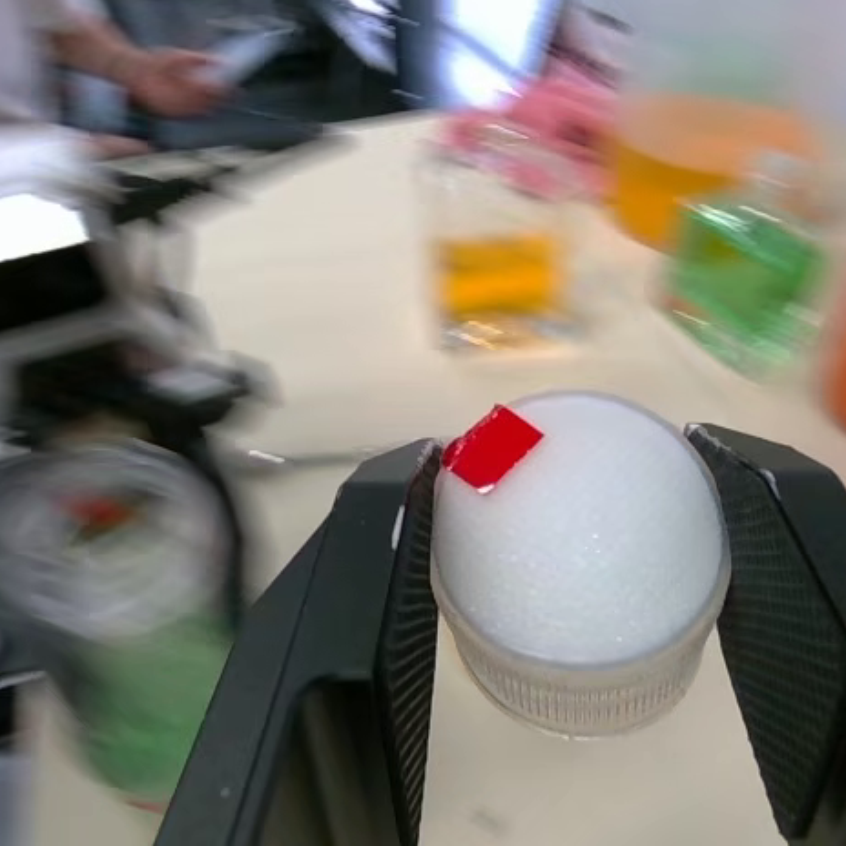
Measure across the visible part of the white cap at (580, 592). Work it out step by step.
True size ≈ 4.3 cm
Edge pixels: (580, 392), (580, 735)
Size in pixels = 735 - 392 = 343 px
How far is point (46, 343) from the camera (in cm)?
18.7
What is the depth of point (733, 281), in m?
0.444
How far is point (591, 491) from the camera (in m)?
0.085
